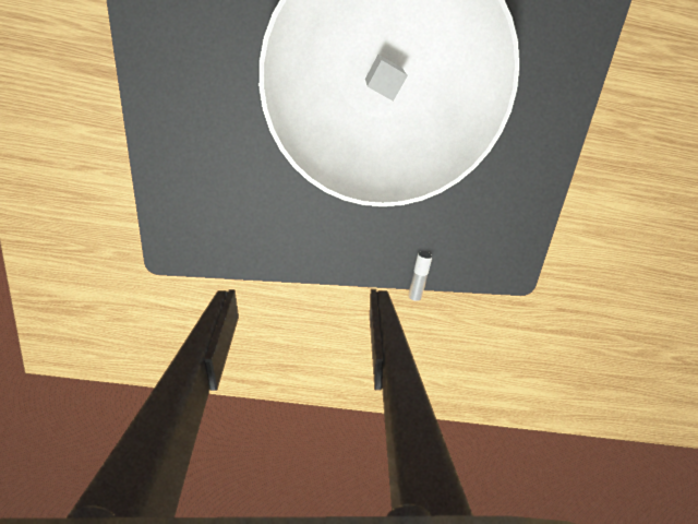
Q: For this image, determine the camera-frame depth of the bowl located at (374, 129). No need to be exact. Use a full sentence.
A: The depth at the bowl located at (374, 129) is 42 centimetres.
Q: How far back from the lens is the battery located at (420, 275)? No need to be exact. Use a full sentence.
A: The battery located at (420, 275) appears at a camera distance of 48 centimetres.
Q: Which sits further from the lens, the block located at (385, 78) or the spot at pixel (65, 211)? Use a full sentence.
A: Of the spot at pixel (65, 211) and the block located at (385, 78), the one farther from the camera is the spot at pixel (65, 211).
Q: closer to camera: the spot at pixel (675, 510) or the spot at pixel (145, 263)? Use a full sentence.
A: Of the spot at pixel (675, 510) and the spot at pixel (145, 263), the camera is closer to the spot at pixel (145, 263).
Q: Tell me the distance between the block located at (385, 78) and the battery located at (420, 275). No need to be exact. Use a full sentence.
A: The block located at (385, 78) and the battery located at (420, 275) sit about 19 centimetres from each other.
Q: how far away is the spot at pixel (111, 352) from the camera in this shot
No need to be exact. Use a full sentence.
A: The spot at pixel (111, 352) appears at a camera distance of 54 centimetres.
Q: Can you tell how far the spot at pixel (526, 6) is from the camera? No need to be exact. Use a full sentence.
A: Looking through the camera, the spot at pixel (526, 6) is about 38 centimetres away.
